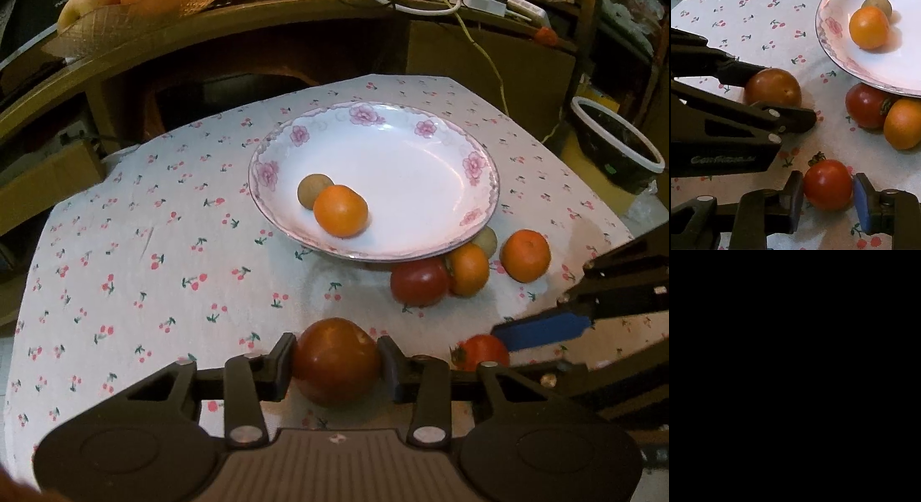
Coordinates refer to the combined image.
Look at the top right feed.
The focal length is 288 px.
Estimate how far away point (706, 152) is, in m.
0.110
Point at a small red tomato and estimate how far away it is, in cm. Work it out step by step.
Position in the image: (827, 184)
Endpoints: (828, 158), (828, 211)
Apparent span = 211 - 158 = 53 px
Physical span ≈ 2.7 cm
Distance = focal length * physical span / apparent span = 288 * 2.7 / 53 = 14.7 cm
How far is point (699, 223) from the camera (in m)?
0.070
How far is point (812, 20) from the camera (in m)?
0.274
